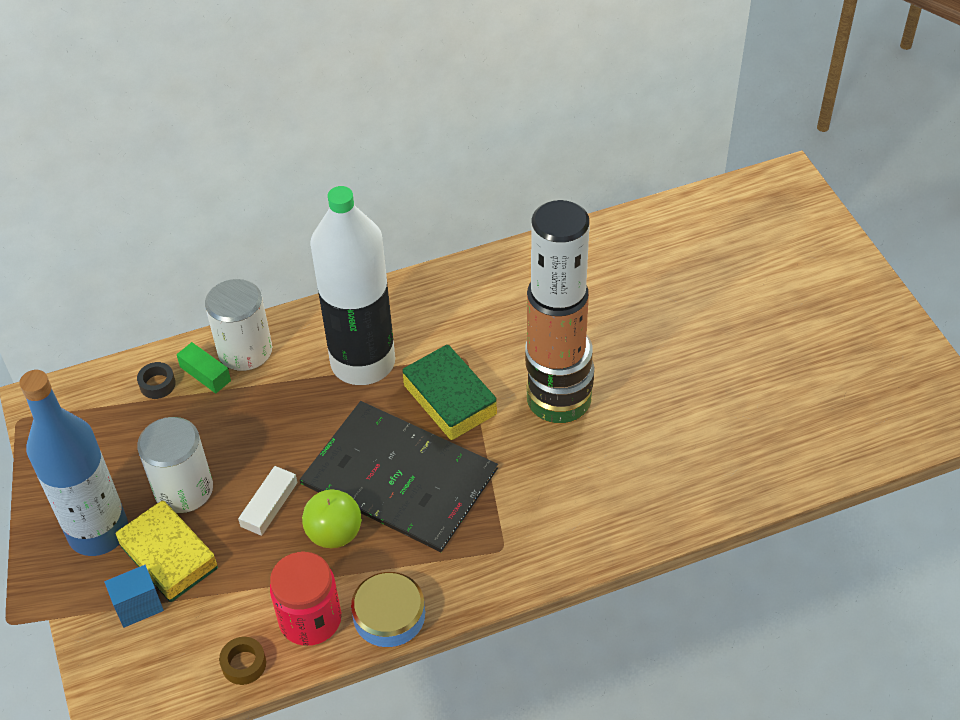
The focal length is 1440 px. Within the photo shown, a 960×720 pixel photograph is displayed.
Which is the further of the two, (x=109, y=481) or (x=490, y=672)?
(x=490, y=672)

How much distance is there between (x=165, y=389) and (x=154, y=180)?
13.08 inches

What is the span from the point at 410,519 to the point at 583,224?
42.9cm

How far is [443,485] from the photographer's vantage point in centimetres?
180.6

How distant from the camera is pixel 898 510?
2.72 meters

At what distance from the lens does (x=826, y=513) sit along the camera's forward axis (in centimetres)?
180.5

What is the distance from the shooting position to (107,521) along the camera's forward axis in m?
1.73

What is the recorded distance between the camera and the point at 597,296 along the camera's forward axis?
200.8 cm

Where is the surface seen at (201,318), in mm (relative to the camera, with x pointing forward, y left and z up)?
(2298, 443, 66)

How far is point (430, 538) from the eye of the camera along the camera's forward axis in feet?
5.77

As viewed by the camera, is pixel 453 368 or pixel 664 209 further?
pixel 664 209

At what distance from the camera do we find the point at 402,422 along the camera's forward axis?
1.87 metres

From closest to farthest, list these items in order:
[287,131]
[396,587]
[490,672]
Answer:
1. [396,587]
2. [287,131]
3. [490,672]

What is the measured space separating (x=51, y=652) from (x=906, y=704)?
4.919 ft

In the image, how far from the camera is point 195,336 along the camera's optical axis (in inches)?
77.92

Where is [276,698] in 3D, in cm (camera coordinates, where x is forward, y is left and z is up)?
(164.2, 23.1, -38.5)

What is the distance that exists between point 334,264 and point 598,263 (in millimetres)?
462
